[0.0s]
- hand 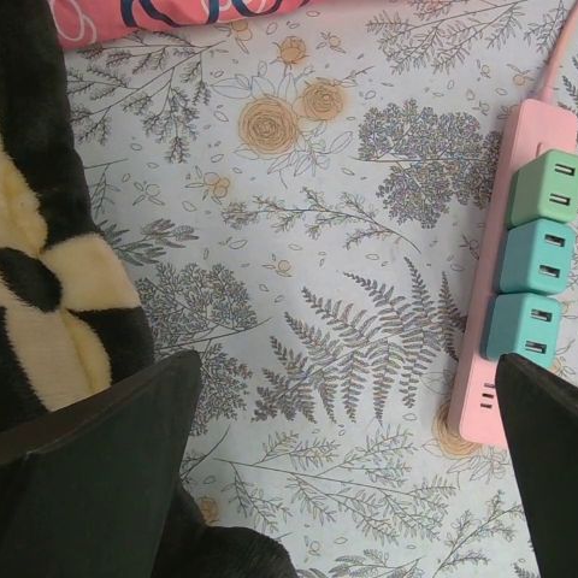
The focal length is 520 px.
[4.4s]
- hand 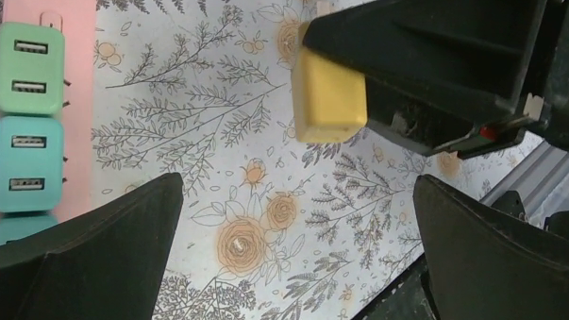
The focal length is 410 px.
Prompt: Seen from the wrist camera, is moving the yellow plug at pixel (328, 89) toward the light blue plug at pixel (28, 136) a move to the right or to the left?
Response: left

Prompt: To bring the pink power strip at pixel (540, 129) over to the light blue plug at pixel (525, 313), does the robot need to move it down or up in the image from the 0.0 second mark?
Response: down

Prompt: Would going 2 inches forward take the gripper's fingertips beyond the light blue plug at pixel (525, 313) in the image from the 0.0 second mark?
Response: no

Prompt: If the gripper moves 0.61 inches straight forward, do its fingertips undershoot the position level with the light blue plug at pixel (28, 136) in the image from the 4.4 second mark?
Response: yes

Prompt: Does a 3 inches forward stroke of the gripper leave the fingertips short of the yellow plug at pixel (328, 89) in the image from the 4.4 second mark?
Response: no

